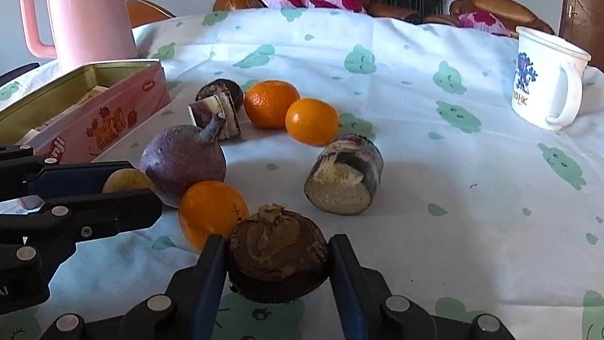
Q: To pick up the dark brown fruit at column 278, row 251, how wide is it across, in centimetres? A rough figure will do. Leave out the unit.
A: 4
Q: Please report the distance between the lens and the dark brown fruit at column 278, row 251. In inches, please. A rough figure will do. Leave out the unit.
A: 4
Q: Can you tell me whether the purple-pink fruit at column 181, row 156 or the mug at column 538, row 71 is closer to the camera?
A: purple-pink fruit
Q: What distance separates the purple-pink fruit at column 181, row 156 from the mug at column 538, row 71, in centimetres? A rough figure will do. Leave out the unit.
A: 34
